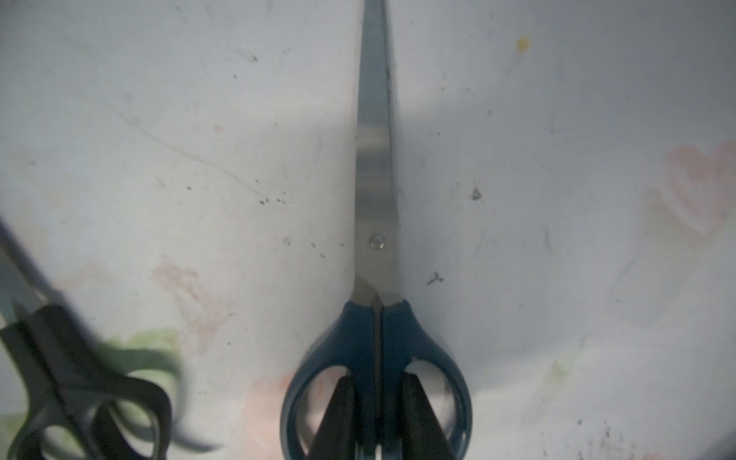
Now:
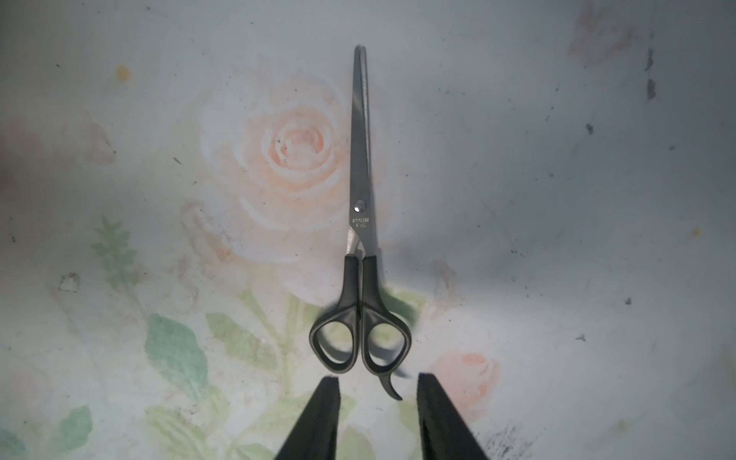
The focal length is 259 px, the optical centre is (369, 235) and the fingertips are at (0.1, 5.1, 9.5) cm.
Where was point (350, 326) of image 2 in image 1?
[64, 424]
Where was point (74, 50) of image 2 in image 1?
out of view
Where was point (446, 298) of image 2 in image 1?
[205, 315]
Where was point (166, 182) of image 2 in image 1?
out of view
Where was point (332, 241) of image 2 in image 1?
out of view
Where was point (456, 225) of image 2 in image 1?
[155, 202]
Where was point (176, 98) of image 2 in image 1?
out of view
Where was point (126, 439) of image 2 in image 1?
out of view
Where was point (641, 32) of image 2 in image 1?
out of view
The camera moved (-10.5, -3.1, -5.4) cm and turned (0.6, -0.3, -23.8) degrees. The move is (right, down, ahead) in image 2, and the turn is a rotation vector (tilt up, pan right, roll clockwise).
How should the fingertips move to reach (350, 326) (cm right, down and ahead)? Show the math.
In image 1: (64, 424)
Lens distortion: small
Corrected for the turn = (64, 424) rotated by (-0.6, 0.3, 23.8) degrees = (15, 288)
Disparity in x = 15 - 350 = -335 px
Pixels from centre = 15 - 369 = -354 px
Depth = (focal length · move right - pixels from centre · move ahead) / disparity = (259 · (-10.5) - (-354) · (-5.4)) / (-335) = (-2719.5 - 1911.6) / (-335) = -4631.1 / (-335) = 13.8 cm
Right of the camera ≈ -1.0 cm
Down from the camera ≈ 4.5 cm
From the fingertips = (right, down, depth) - fingertips = (-1.0, 4.5, 13.8) - (0.1, 5.1, 9.5) = (-1.1, -0.6, 4.3) cm
Between the fingers? no
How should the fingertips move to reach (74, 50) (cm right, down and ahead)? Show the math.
In image 1: out of view, so can't triangulate
Depth ≈ 12.3 cm
Right of the camera ≈ -14.1 cm
Down from the camera ≈ -8.2 cm
From the fingertips = (right, down, depth) - fingertips = (-14.1, -8.2, 12.3) - (0.1, 5.1, 9.5) = (-14.2, -13.3, 2.8) cm
Between the fingers? no
